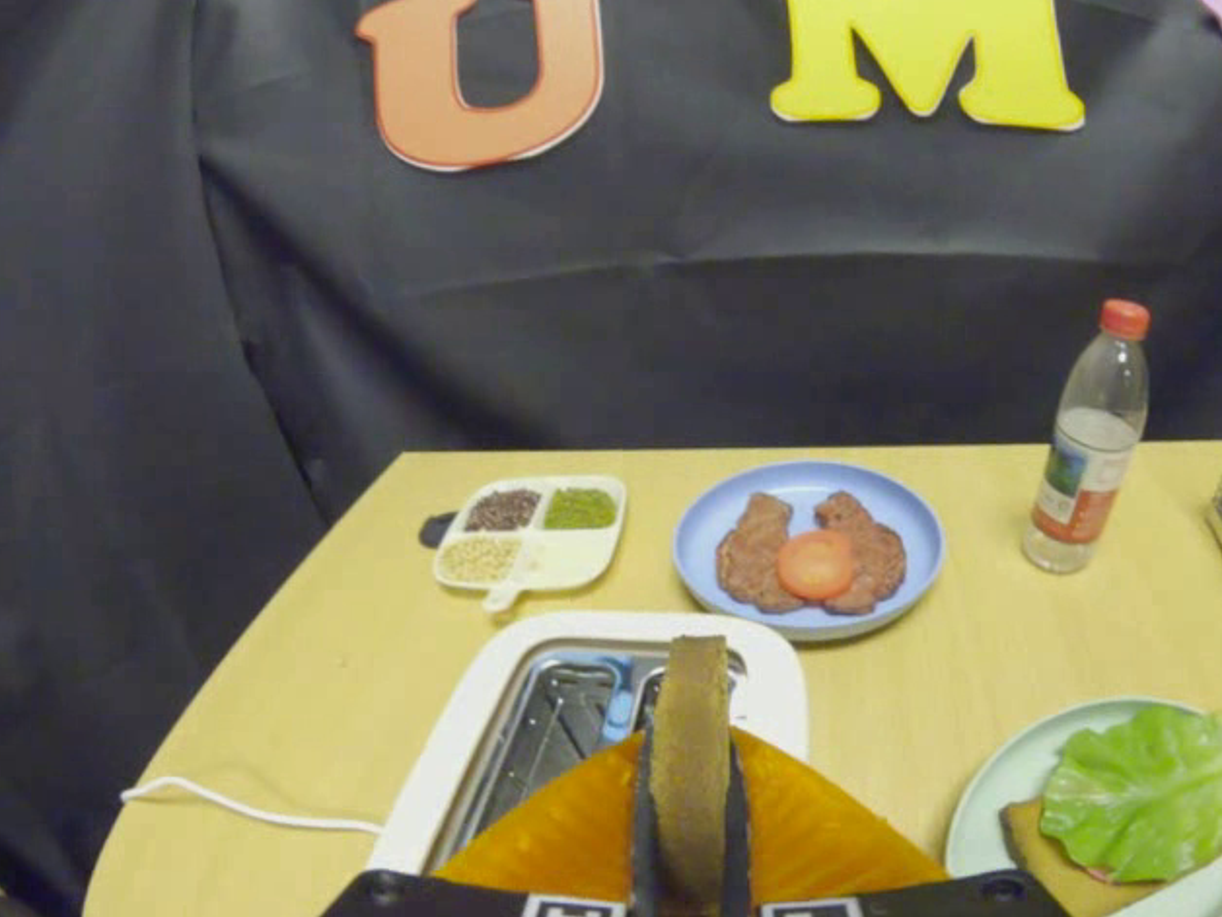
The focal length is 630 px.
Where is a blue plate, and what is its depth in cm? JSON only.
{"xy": [802, 481], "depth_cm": 58.0}
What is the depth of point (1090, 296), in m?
0.647
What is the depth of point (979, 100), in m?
0.552
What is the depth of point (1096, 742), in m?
0.279
